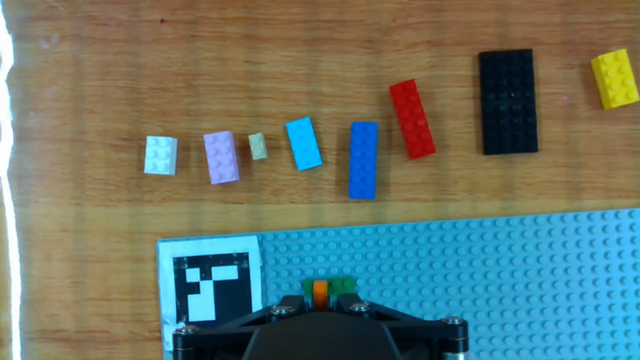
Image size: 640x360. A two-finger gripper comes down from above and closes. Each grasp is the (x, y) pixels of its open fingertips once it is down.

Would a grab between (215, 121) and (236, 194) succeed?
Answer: Yes

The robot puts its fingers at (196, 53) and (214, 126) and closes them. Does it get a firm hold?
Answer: No

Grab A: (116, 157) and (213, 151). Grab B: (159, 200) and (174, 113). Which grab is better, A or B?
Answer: B

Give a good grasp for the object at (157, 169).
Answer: [[135, 154], [193, 158]]

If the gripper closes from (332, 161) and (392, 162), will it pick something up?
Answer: Yes

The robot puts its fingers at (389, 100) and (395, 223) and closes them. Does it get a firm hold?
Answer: No

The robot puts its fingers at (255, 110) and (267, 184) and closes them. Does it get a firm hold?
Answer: Yes

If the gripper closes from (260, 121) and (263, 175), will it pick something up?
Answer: Yes

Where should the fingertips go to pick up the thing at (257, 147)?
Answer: [[254, 101], [266, 195]]

